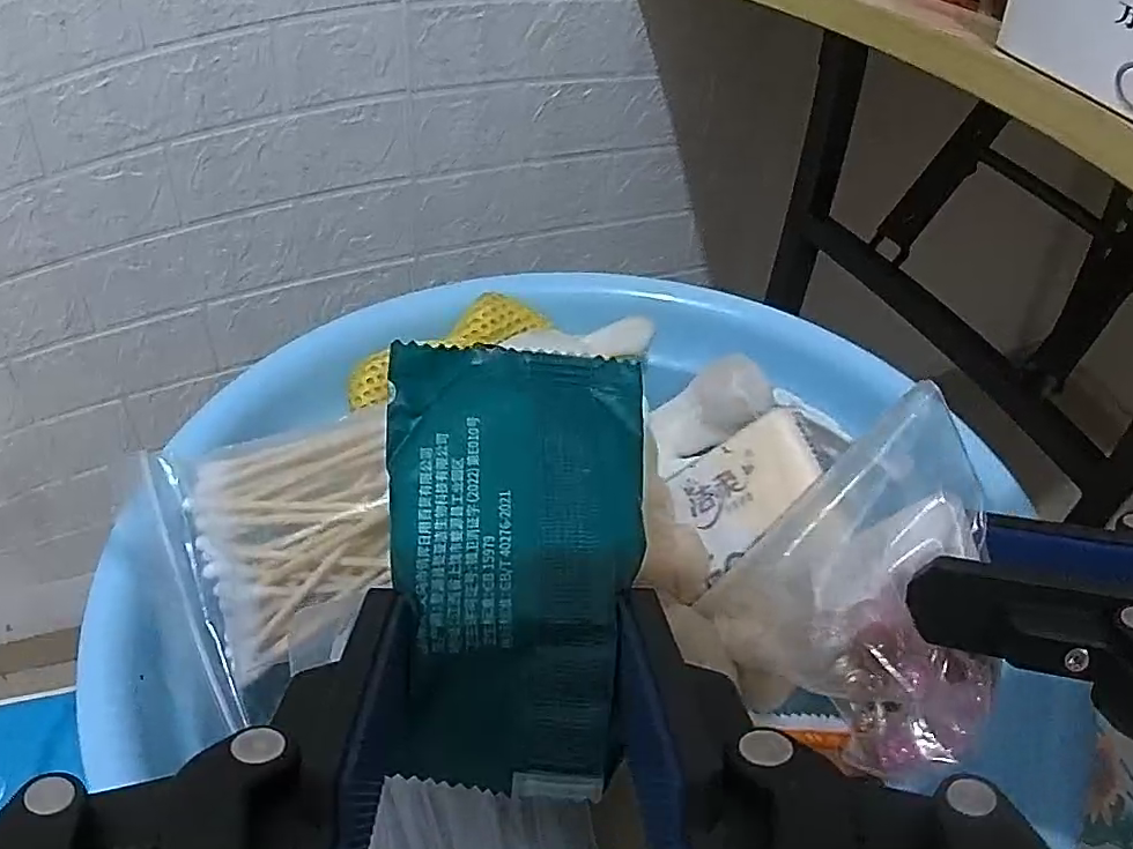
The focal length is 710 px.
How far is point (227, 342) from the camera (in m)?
0.607
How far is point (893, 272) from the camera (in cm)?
53.0
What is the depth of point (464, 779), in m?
0.110
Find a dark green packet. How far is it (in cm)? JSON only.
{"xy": [513, 455], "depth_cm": 12.5}
